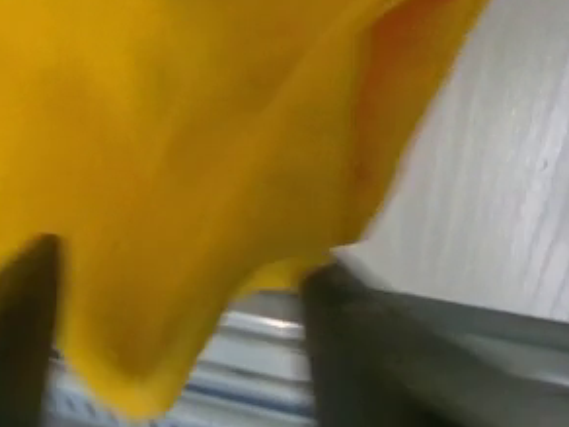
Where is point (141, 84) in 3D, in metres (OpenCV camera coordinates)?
(-0.035, -0.031, 0.180)

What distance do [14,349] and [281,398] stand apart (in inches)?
9.22

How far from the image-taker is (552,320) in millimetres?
242

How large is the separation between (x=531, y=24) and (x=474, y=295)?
101 millimetres

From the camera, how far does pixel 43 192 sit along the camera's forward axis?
0.195m

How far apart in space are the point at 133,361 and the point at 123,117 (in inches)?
2.44

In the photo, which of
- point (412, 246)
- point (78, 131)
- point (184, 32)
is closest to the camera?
point (184, 32)

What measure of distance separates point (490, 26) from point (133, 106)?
3.29 inches

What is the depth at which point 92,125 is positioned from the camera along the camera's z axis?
0.621ft

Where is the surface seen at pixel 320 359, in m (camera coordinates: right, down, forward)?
(0.005, 0.021, 0.116)

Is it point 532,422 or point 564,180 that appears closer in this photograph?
point 532,422

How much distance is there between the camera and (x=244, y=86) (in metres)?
0.169

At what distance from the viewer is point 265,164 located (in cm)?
14.8

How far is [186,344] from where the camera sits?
0.151m

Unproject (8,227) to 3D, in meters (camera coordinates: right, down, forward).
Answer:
(-0.076, 0.004, 0.205)

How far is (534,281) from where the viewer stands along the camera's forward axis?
0.747 ft

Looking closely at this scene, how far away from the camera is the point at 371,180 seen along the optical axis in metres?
0.172

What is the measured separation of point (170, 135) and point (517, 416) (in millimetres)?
124

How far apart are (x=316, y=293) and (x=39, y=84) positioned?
0.112m

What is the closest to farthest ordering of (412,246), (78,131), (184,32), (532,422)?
(532,422) < (184,32) < (78,131) < (412,246)

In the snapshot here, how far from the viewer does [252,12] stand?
0.529 ft
